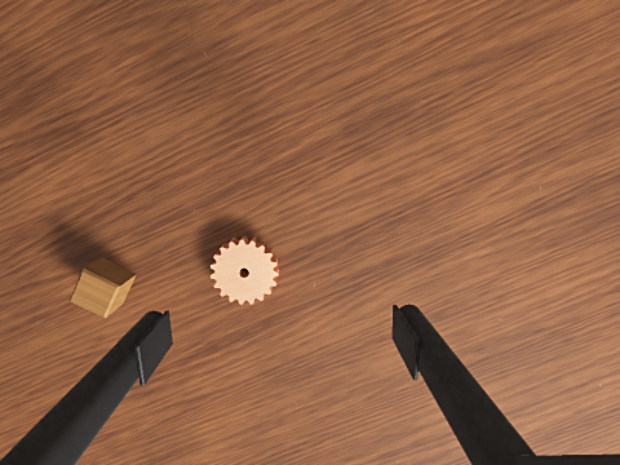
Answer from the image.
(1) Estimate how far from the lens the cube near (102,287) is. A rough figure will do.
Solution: 195 millimetres.
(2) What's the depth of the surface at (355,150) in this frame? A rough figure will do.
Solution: 209 millimetres.
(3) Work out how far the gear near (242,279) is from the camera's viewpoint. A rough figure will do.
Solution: 211 millimetres.
